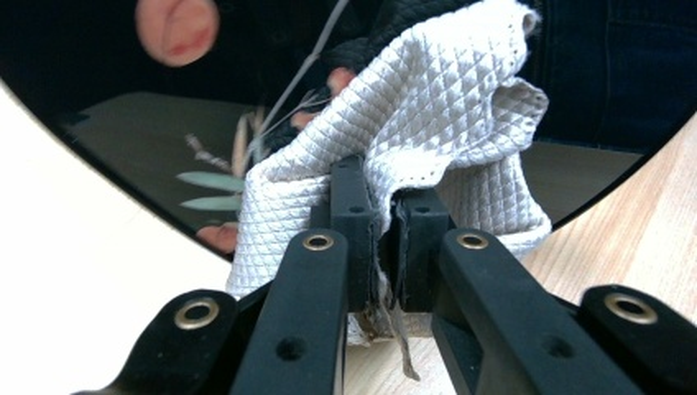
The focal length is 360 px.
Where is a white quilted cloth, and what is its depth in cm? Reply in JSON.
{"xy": [436, 112], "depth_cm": 8.7}
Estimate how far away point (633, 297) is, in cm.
6.1
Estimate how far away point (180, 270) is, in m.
0.16
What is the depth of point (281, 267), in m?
0.07
